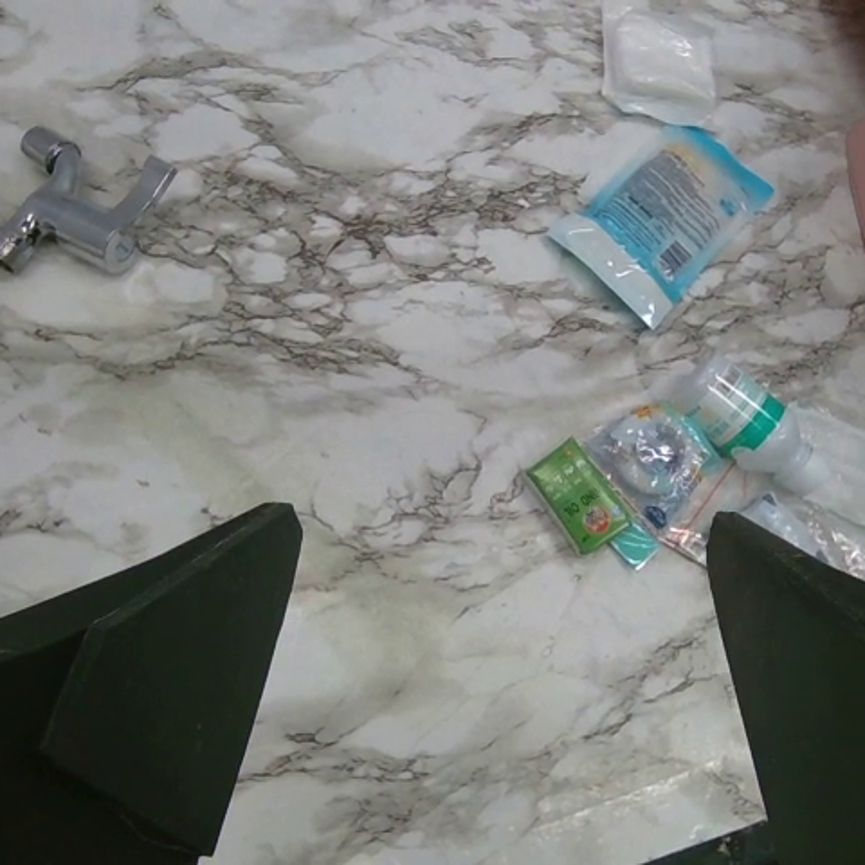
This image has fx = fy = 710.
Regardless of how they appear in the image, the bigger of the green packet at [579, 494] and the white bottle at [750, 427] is the white bottle.
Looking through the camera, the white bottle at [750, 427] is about 16 inches away.
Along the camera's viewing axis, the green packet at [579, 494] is 16 inches out.
